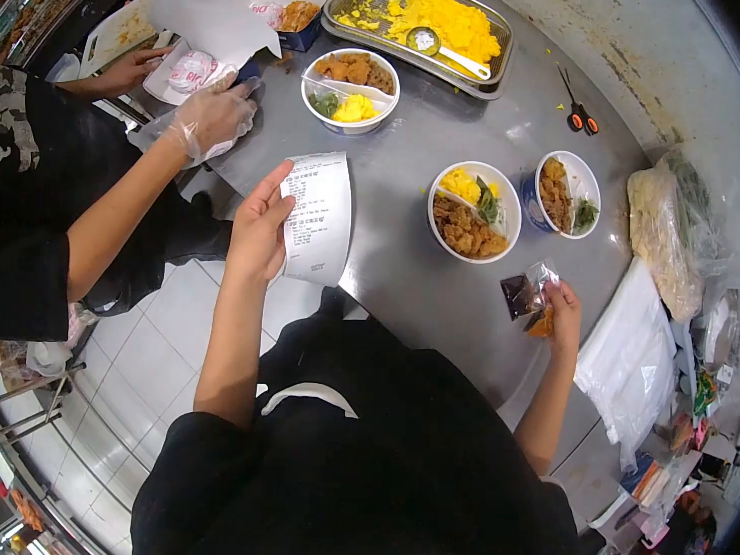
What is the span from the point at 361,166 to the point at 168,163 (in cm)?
26.4

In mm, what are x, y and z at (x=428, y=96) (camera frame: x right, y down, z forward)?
(103, -286, 431)

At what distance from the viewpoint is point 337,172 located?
325 millimetres

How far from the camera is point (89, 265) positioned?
239 millimetres

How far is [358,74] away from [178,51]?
339 millimetres

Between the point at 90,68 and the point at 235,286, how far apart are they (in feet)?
2.344

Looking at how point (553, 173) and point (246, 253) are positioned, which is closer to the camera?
point (246, 253)

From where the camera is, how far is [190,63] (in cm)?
35.0

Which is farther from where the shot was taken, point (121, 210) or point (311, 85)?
point (311, 85)

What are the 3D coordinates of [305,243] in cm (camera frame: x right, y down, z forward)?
(-6.9, -3.7, 33.1)

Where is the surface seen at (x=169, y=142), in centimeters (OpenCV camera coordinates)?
(-23.5, -16.8, 29.1)

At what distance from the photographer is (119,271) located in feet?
1.237

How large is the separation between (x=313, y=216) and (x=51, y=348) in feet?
4.988

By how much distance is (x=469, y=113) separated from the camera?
44.1cm

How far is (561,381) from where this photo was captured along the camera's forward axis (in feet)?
1.216

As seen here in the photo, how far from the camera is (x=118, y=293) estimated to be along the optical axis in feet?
1.257

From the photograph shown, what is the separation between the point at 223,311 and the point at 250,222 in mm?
96

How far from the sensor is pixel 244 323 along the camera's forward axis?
302 mm

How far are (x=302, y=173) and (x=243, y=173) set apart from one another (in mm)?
165

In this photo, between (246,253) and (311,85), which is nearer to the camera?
(246,253)

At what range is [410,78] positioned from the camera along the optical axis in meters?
0.426
